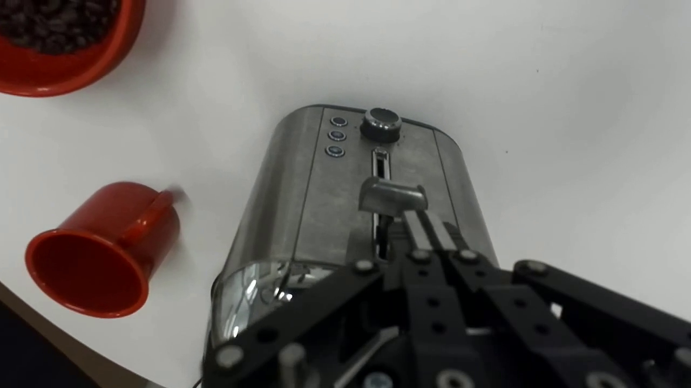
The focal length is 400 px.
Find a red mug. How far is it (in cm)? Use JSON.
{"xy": [94, 259], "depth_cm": 34.0}
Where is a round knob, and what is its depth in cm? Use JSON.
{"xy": [380, 128], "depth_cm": 24.9}
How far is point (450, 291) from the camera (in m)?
0.103
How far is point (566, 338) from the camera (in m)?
0.086
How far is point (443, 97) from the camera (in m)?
0.288
